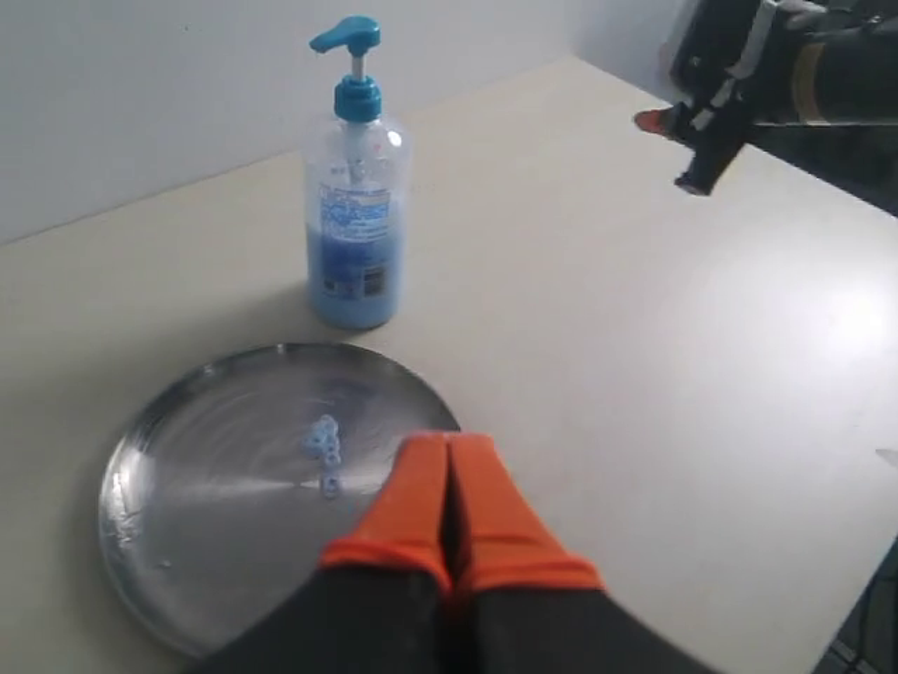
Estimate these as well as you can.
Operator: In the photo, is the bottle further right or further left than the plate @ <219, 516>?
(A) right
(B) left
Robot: A
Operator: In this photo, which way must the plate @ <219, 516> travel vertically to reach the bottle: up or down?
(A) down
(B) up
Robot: B
